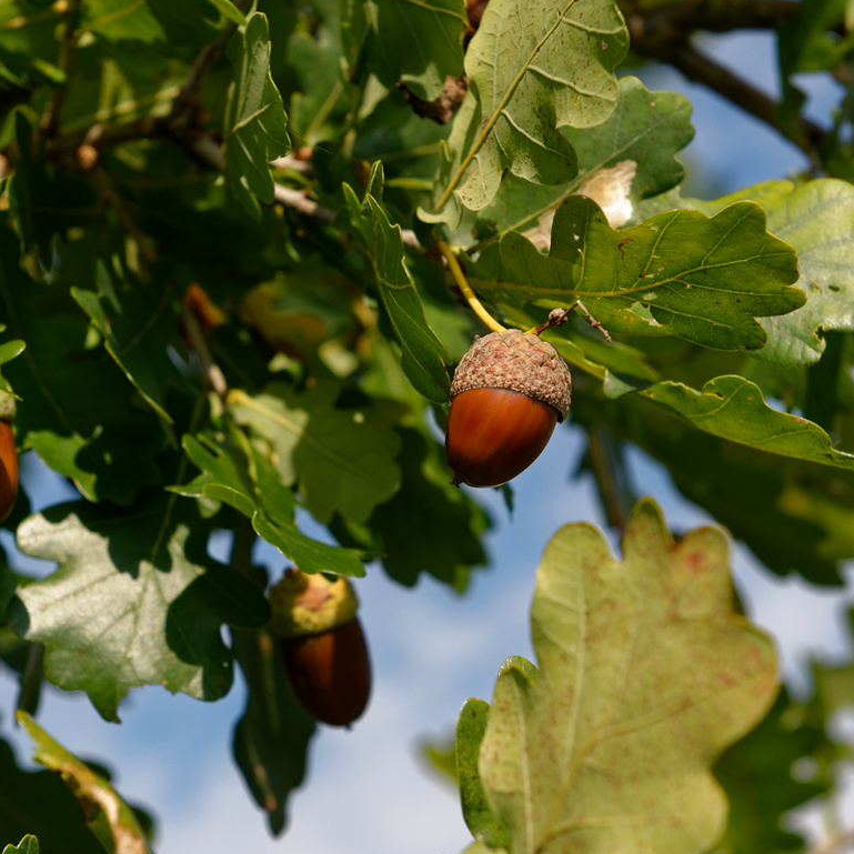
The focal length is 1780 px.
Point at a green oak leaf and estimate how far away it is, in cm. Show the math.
Pixel: (654, 271)
Endpoints: (471, 264), (795, 279)
Apparent span = sqrt((795 - 471)^2 + (279 - 264)^2) = 324 px
Real span ≈ 4.9 cm
Depth = focal length * real span / apparent span = 1780 * 4.9 / 324 = 26.9 cm
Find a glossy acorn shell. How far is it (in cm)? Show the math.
Pixel: (330, 672)
Endpoints: (315, 635), (350, 725)
Apparent span = sqrt((350 - 315)^2 + (725 - 635)^2) = 97 px
Real span ≈ 1.8 cm
Depth = focal length * real span / apparent span = 1780 * 1.8 / 97 = 33.0 cm
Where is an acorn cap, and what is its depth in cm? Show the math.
Pixel: (515, 369)
Endpoints: (463, 358), (570, 381)
Apparent span = sqrt((570 - 463)^2 + (381 - 358)^2) = 109 px
Real span ≈ 1.7 cm
Depth = focal length * real span / apparent span = 1780 * 1.7 / 109 = 27.8 cm
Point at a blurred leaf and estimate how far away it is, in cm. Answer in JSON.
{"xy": [593, 745], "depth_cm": 24.2}
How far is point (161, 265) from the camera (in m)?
0.34
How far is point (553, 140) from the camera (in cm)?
27.5
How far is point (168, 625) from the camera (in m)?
0.31
